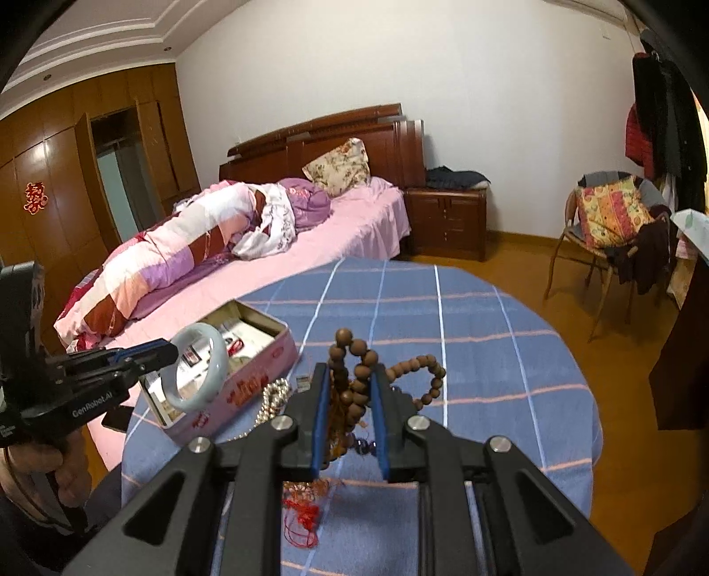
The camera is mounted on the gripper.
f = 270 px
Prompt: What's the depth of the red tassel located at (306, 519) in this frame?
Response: 0.17m

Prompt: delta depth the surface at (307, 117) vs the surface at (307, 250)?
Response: 0.84m

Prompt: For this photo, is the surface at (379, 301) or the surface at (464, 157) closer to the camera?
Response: The surface at (379, 301)

